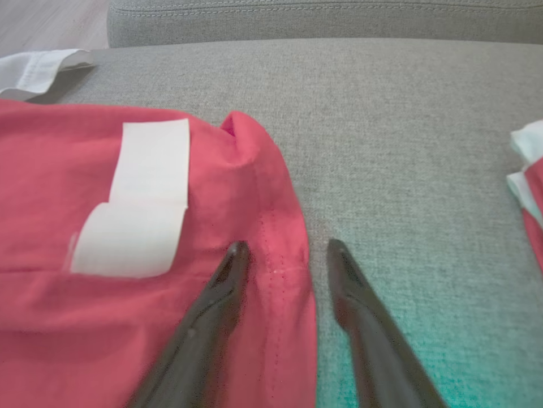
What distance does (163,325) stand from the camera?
0.079 m

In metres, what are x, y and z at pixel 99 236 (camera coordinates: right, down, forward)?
(-0.047, 0.009, 0.077)

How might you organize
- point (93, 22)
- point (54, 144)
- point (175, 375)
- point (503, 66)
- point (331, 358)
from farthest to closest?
point (93, 22) > point (503, 66) > point (54, 144) > point (331, 358) > point (175, 375)

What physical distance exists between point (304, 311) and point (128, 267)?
5.5cm

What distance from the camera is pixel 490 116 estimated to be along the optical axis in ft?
0.443

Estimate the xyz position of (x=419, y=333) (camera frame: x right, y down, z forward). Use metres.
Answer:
(0.048, 0.042, 0.084)

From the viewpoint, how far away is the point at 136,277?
0.079 metres

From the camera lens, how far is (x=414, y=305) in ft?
0.291

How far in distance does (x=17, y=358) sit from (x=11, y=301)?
18 millimetres

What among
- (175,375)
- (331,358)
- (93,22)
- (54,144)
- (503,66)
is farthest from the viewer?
(93,22)

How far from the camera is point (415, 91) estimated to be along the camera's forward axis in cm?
15.1

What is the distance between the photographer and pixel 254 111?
150 mm

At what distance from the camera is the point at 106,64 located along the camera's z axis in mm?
200

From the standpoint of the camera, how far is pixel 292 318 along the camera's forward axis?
0.283 feet

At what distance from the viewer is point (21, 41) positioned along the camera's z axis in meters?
1.042

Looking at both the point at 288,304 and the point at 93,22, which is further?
the point at 93,22

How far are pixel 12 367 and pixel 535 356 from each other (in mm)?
156

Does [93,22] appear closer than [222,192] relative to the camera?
No

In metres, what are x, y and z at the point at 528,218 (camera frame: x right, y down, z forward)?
(0.099, 0.005, 0.100)

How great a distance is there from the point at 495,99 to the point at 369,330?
14.9cm

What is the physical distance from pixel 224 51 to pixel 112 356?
194 mm

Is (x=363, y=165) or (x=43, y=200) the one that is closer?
(x=43, y=200)

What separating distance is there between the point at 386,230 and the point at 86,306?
10.1 cm
